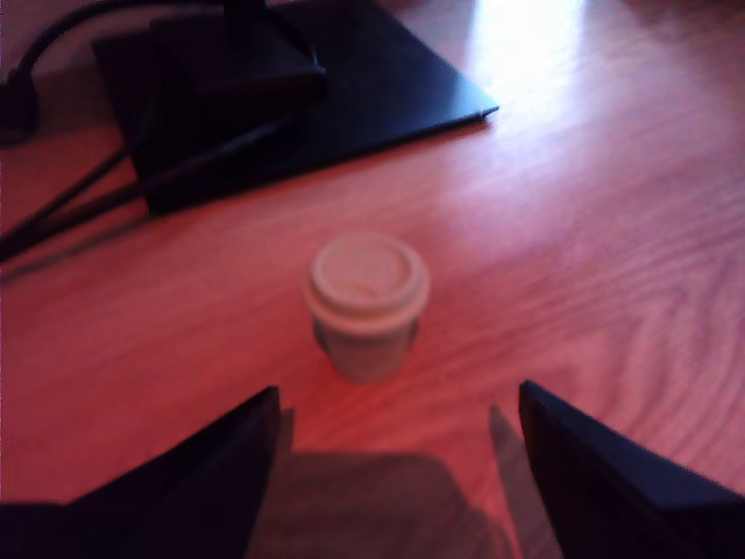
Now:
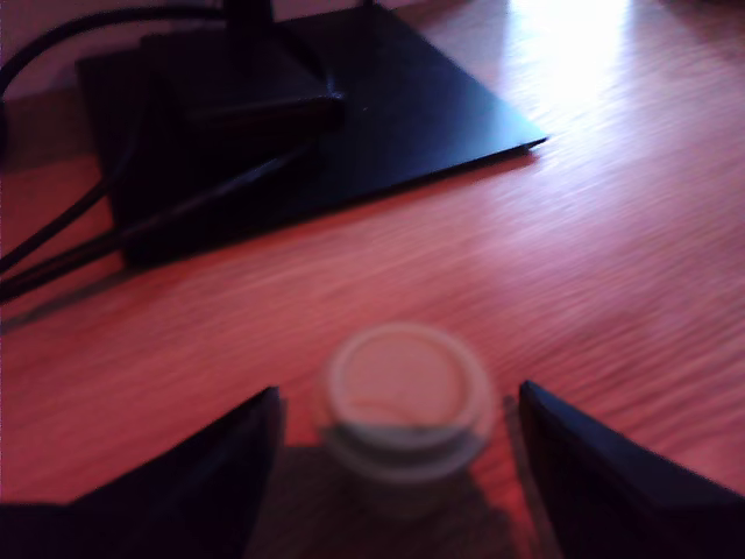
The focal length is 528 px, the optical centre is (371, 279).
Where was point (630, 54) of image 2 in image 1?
[578, 35]
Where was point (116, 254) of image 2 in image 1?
[141, 200]
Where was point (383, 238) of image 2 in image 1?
[359, 188]
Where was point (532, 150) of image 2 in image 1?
[486, 117]
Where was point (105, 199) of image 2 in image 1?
[128, 157]
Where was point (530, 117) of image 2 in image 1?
[487, 89]
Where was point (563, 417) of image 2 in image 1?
on the gripper
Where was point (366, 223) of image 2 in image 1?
[345, 177]
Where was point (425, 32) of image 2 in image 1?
[400, 16]
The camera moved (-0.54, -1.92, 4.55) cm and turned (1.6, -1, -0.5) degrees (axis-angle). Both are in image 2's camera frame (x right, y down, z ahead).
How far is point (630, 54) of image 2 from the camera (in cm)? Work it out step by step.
Match in image 1: (578, 35)
Lens distortion: small
With the camera's turn undone = (578, 35) rotated by (-1.6, 1, 0.5) degrees = (588, 53)
Parallax in x = 588 - 630 = -42 px
Pixels from centre = 588 - 371 = 217 px
Depth = (focal length * move right - pixels from centre * move ahead) / parallax = (528 * (-0.54) - 217 * 4.55) / (-42) = (-285.12 - 987.35) / (-42) = -1272.47 / (-42) = 30.3 cm
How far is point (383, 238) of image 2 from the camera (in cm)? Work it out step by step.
Match in image 1: (359, 188)
Lens distortion: small
With the camera's turn undone = (359, 188) rotated by (-1.6, 1, 0.5) degrees = (369, 203)
Parallax in y = 203 - 238 = -35 px
Pixels from centre = 203 - 279 = -76 px
Depth = (focal length * move down - pixels from centre * move ahead) / parallax = (528 * (-1.92) - (-76) * 4.55) / (-35) = (-1013.76 - (-345.8)) / (-35) = -667.96 / (-35) = 19.1 cm
